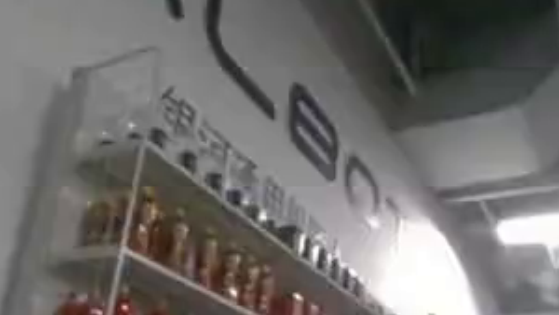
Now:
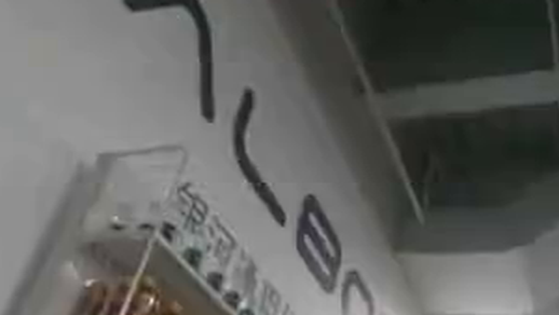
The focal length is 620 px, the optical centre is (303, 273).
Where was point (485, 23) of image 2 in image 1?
out of view
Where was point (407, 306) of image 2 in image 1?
[411, 183]
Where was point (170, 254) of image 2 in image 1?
[164, 160]
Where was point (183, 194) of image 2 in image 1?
[167, 101]
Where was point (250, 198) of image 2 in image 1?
[235, 94]
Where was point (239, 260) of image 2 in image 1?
[235, 159]
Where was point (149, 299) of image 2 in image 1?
[151, 208]
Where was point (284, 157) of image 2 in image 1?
[262, 46]
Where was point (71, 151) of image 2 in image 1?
[46, 73]
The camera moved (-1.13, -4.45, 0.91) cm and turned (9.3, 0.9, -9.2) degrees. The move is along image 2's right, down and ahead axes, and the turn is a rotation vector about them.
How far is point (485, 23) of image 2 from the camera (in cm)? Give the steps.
Match in image 1: out of view, so can't triangulate
Estimated depth ≈ 395.6 cm
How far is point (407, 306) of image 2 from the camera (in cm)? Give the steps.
Match in image 1: (411, 183)
Lens distortion: small
Corrected for the turn = (411, 183) rotated by (-9.3, -0.9, 9.2) degrees = (405, 301)
Shift in y = 301 - 306 = -5 px, too small to triangulate
Estimated depth ≈ 515.4 cm
